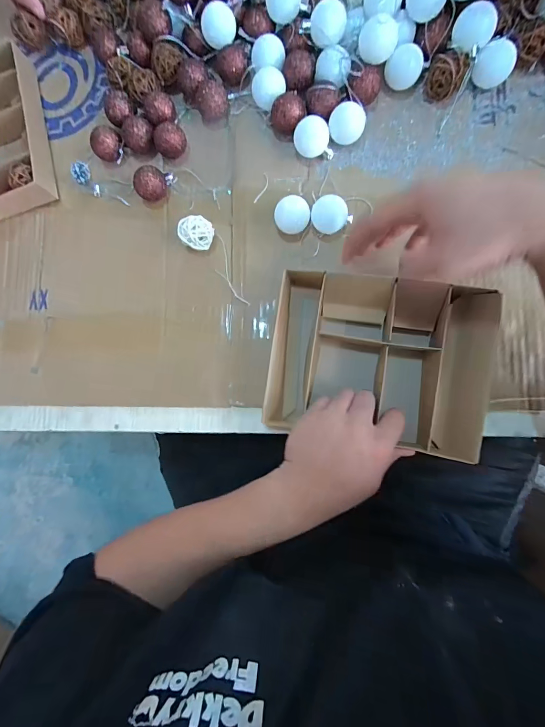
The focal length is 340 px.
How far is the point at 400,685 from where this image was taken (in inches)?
8.28

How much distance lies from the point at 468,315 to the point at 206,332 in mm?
282

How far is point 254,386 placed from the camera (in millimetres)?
403

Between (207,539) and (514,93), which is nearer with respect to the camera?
(207,539)

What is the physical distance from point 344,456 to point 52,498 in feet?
4.33

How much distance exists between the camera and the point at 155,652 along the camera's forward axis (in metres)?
0.23

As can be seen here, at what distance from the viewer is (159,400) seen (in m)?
0.42

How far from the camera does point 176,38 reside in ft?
1.28

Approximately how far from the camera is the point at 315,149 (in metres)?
0.39

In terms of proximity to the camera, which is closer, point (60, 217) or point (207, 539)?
point (207, 539)

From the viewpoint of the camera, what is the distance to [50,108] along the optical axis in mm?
456

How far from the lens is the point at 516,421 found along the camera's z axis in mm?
363

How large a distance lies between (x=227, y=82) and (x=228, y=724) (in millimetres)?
576

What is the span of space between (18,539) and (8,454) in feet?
0.99

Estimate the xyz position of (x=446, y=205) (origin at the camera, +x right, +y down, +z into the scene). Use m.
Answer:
(0.124, -0.114, 0.249)

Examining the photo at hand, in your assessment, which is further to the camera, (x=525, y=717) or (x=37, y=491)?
(x=37, y=491)

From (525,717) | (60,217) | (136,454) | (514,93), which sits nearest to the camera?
(525,717)

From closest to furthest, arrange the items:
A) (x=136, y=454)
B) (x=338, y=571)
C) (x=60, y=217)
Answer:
(x=338, y=571)
(x=60, y=217)
(x=136, y=454)

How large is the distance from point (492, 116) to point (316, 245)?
0.23 metres

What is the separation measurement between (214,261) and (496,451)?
464 millimetres

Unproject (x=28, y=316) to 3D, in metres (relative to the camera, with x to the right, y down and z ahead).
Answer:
(-0.320, -0.062, 0.440)

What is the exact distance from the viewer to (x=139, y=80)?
395 mm

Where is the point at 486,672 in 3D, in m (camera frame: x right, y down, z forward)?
(0.127, 0.184, 0.214)
